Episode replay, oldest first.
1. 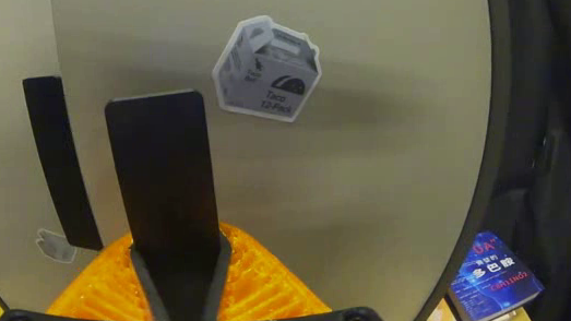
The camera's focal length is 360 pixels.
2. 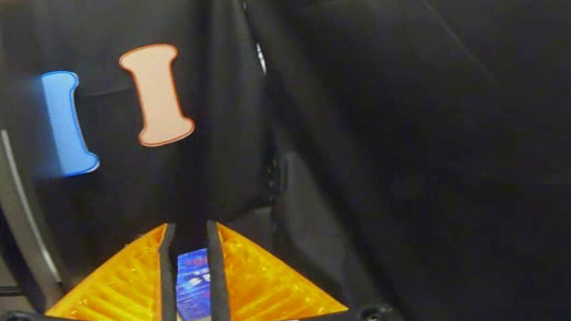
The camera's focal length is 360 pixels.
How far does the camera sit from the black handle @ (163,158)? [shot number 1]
It's roughly 11.2 cm from the lens.
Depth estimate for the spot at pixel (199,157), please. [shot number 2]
It's roughly 101.1 cm from the lens.
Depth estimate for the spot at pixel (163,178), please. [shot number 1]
11.5 cm from the camera.
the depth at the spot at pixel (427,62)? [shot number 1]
17.0 cm.
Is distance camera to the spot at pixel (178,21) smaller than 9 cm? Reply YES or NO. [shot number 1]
NO
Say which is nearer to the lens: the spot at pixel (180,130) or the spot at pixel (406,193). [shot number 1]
I'd say the spot at pixel (180,130).
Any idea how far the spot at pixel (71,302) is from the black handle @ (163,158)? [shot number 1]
About 6.2 cm, straight-line.
